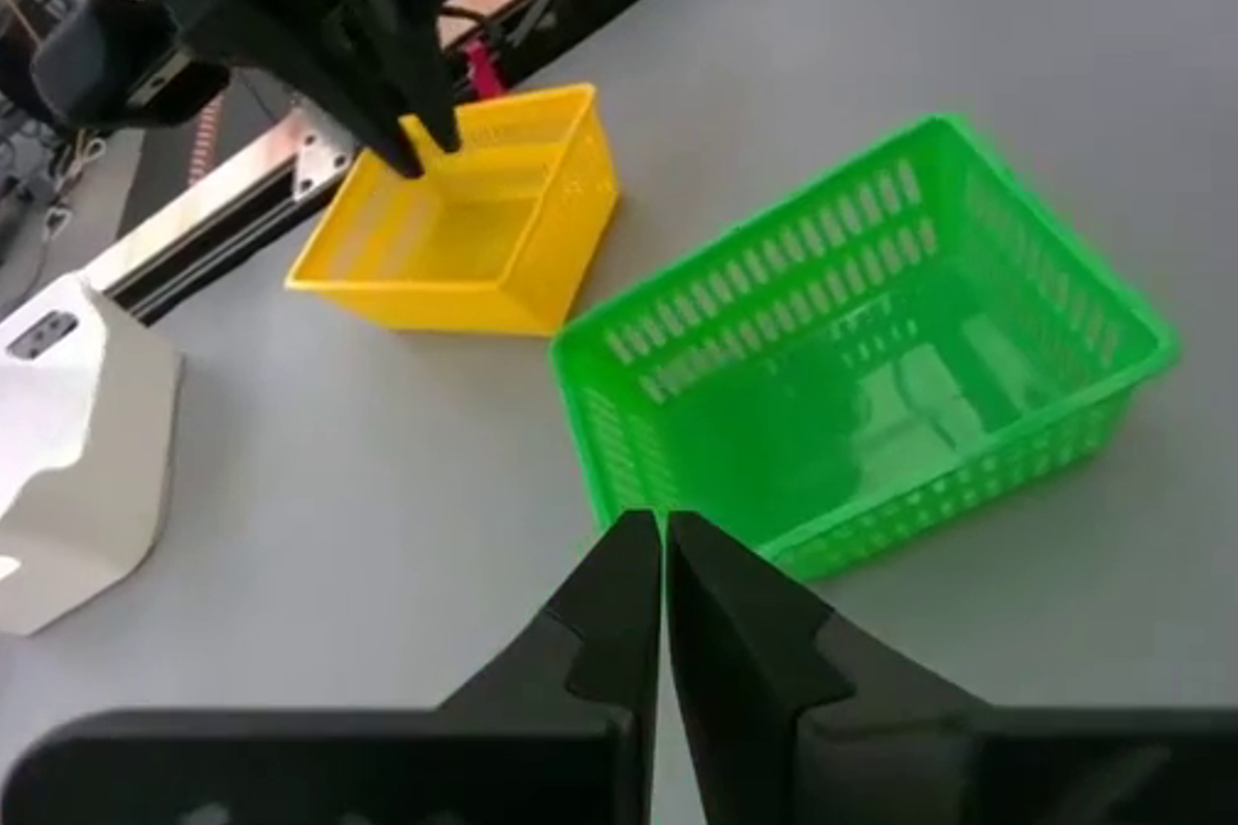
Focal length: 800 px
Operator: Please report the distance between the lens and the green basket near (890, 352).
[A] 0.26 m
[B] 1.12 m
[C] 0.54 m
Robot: [A] 0.26 m
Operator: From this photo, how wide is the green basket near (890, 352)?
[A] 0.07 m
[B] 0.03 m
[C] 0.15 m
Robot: [C] 0.15 m
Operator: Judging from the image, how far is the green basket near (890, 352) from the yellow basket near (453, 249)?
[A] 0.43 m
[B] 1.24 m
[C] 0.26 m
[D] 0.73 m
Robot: [C] 0.26 m
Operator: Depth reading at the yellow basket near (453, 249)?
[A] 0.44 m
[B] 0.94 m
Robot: [A] 0.44 m
